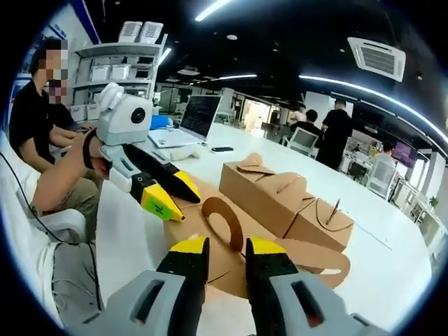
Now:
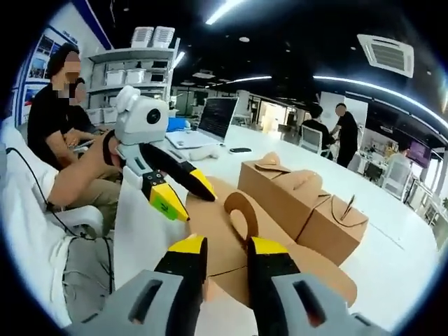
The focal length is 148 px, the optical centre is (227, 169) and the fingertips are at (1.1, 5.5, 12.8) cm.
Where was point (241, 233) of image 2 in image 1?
[223, 237]
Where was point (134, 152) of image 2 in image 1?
[119, 153]
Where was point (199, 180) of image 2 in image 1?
[183, 182]
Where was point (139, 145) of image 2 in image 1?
[123, 146]
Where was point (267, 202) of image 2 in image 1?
[248, 205]
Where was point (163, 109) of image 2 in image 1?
[148, 108]
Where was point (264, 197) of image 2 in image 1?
[246, 200]
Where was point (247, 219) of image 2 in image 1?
[229, 223]
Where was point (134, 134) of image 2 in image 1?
[117, 134]
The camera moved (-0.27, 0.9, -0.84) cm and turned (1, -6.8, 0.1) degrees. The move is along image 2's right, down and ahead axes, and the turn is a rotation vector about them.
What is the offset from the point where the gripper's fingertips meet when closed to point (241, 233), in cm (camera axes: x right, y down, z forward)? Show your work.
In image 1: (223, 237)
Lens distortion: too large to triangulate
Depth by eye ≈ 13.5 cm
Right of the camera ≈ 1.4 cm
Down from the camera ≈ 6.3 cm
Offset = (right, down, depth) - fingertips = (1.4, 6.3, 13.5) - (1.1, 5.5, 12.8) = (0.3, 0.8, 0.7) cm
Would closing now pinch that exact spot? maybe
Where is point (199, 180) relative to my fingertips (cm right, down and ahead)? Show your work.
In image 1: (183, 182)
Lens distortion: small
With the camera's turn undone = (183, 182) rotated by (-1, 6.8, -0.1) degrees = (202, 184)
Shift in y = 184 - 180 = 4 px, too small to triangulate
Depth by eye ≈ 19.0 cm
Right of the camera = (x - centre x) · depth / focal length = (199 - 227) · 19.0 / 148 = -3.6 cm
Down from the camera = (y - centre y) · depth / focal length = (180 - 169) · 19.0 / 148 = 1.4 cm
Offset = (right, down, depth) - fingertips = (-3.6, 1.4, 19.0) - (1.1, 5.5, 12.8) = (-4.7, -4.1, 6.2) cm
Would closing now pinch that exact spot? no
